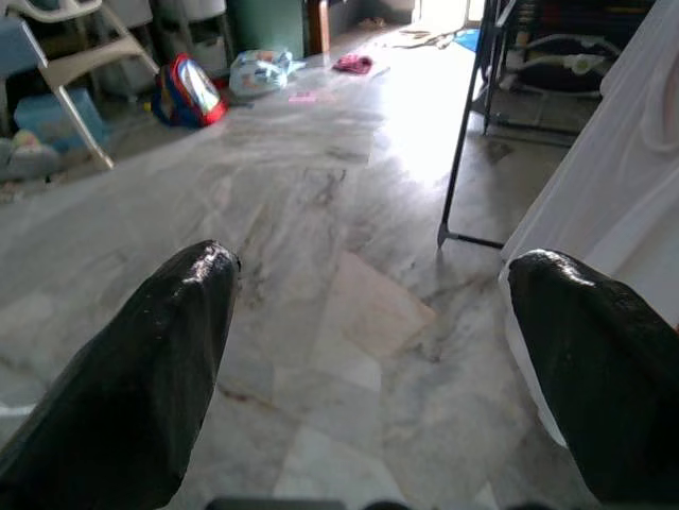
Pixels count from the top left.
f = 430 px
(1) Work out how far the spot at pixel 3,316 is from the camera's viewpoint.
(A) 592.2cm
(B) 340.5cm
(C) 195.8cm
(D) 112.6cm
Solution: D
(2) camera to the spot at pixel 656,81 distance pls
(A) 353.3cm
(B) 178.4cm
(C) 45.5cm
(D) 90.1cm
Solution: C
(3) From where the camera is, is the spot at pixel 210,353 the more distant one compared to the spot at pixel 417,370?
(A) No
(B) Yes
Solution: A
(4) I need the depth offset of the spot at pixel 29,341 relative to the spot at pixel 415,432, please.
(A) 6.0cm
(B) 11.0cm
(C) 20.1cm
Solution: C
